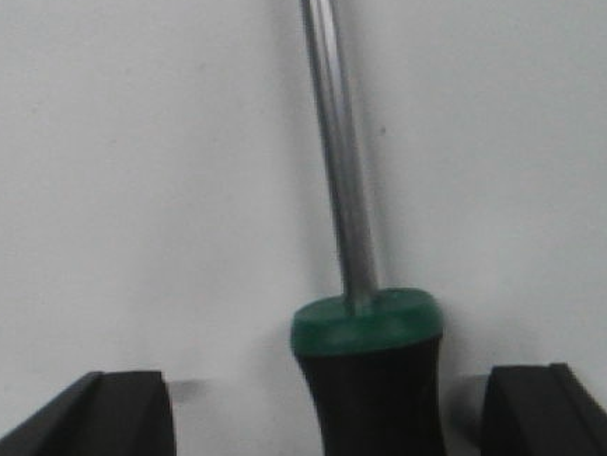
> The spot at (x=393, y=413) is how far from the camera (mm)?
roughly 104 millimetres
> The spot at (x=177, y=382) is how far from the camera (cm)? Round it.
roughly 14 centimetres
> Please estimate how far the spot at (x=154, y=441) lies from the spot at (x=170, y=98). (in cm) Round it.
roughly 6 centimetres
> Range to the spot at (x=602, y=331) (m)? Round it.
roughly 0.12 metres
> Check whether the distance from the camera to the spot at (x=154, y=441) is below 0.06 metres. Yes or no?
no
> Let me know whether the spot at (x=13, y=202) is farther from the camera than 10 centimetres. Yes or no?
yes
